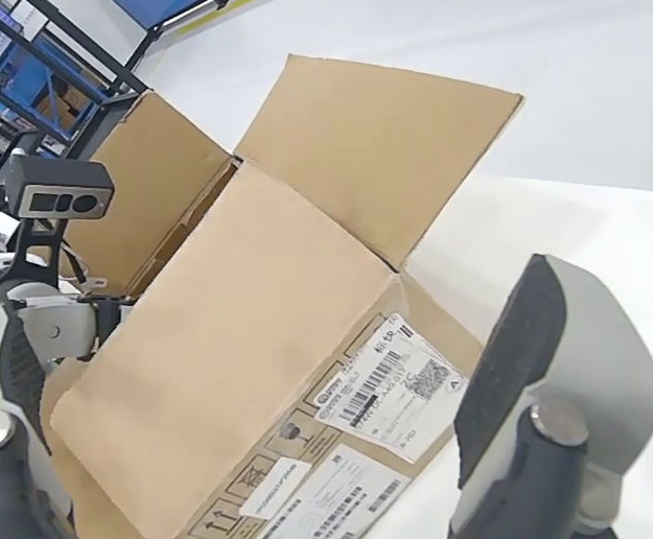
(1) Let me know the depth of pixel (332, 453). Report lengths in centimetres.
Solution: 33.5
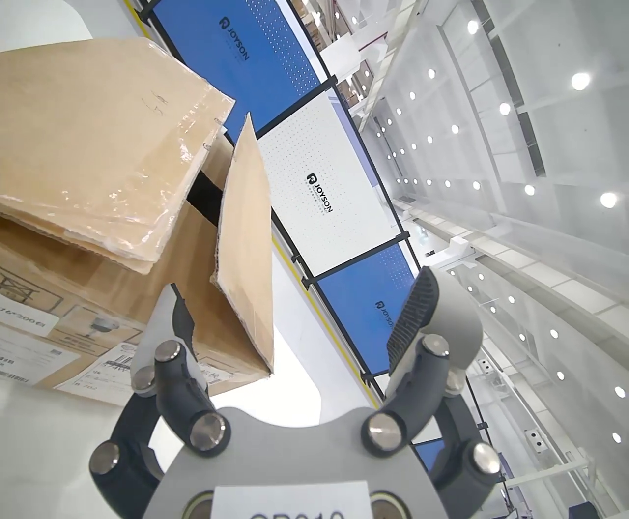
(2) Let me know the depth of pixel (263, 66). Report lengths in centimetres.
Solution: 195.2
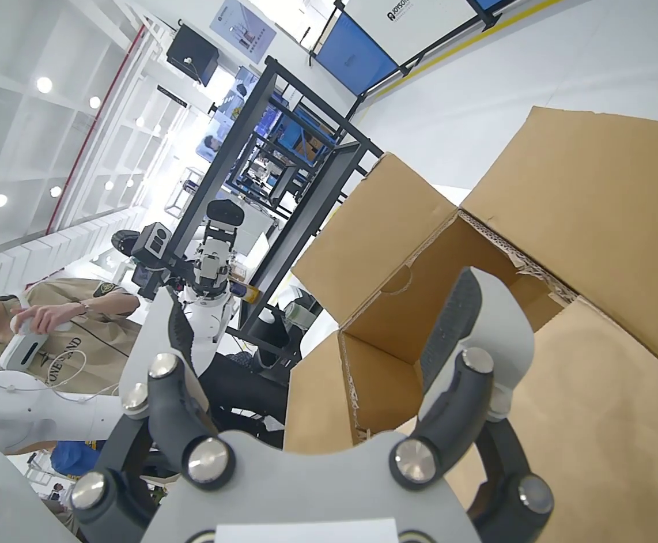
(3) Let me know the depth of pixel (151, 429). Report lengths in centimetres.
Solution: 6.7
